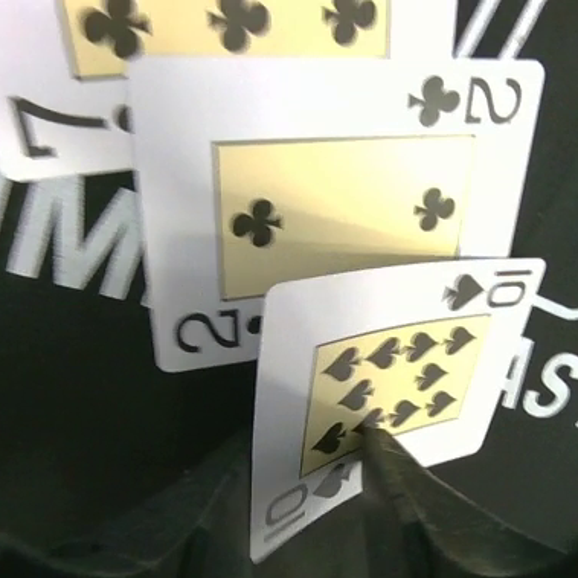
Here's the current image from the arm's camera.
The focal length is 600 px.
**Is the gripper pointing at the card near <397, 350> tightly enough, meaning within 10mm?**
No

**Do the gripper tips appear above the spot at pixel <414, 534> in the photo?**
Yes.

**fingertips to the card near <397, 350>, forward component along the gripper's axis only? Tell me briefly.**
Close to 11mm.

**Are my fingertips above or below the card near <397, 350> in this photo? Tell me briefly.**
In the photo, the fingertips are below the card near <397, 350>.

